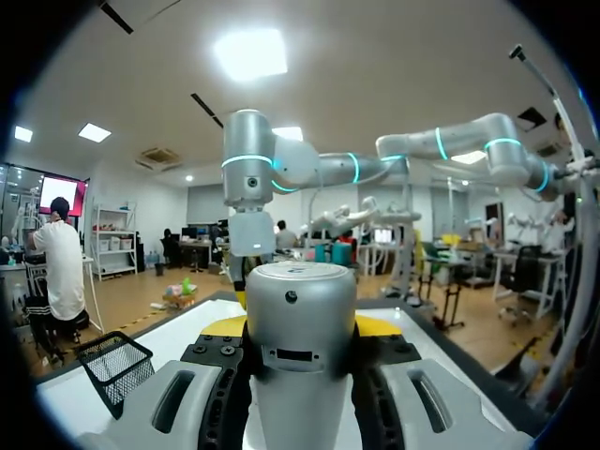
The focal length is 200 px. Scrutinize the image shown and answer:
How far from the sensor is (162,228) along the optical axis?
4462mm

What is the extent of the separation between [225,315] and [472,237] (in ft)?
14.626

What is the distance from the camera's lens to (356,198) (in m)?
4.854

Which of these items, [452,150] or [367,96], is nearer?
[452,150]

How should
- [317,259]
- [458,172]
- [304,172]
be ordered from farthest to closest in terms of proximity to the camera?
[458,172], [317,259], [304,172]

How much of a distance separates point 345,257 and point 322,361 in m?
1.480

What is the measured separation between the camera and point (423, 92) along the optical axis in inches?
62.48

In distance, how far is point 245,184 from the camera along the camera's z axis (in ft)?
1.070

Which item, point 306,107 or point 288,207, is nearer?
point 306,107

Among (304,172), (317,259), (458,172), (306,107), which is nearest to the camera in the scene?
(304,172)

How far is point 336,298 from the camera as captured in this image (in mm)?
73

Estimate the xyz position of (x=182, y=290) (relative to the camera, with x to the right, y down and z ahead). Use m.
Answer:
(-1.574, 0.747, 2.125)

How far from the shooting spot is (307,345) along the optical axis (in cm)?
6.8

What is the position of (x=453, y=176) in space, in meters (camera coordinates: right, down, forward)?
(3.564, -1.332, 3.669)

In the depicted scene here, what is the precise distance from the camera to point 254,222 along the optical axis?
1.116 feet

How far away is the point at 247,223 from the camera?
33.5 cm

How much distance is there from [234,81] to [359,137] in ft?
7.263

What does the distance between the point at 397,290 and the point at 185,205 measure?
234.27 inches

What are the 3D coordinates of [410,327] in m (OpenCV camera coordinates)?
(0.252, 0.229, 0.388)

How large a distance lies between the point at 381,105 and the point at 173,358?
2.888 metres

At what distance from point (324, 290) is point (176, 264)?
5.837m

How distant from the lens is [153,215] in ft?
13.531

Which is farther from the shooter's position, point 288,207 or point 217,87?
point 288,207
